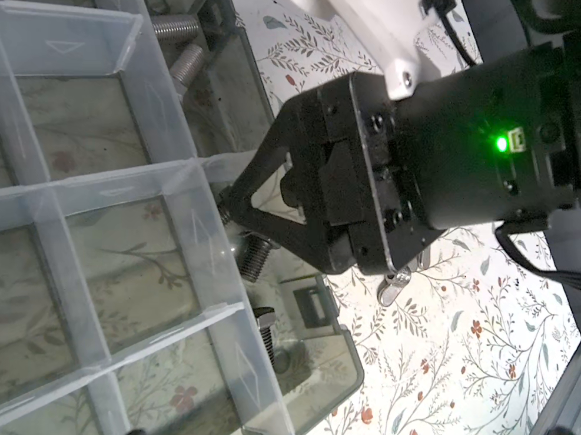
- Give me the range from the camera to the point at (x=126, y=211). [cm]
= 24.4
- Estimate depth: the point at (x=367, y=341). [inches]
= 12.6
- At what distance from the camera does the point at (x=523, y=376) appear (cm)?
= 43.5
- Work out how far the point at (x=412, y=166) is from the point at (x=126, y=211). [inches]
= 6.7
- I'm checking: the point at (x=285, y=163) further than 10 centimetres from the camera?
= yep
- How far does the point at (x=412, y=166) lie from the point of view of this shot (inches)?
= 5.7
